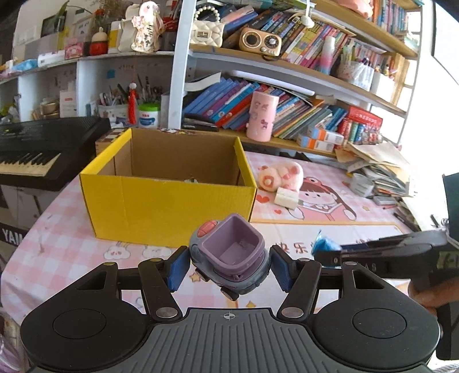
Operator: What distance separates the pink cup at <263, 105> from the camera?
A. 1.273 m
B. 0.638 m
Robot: B. 0.638 m
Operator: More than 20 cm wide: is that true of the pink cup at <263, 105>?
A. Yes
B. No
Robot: B. No
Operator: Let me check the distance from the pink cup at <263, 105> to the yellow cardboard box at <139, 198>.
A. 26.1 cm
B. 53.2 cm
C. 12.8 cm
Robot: B. 53.2 cm
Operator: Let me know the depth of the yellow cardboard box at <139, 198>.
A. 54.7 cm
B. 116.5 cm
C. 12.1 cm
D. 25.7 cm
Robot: D. 25.7 cm
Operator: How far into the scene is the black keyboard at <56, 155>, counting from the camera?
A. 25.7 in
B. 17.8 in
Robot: B. 17.8 in
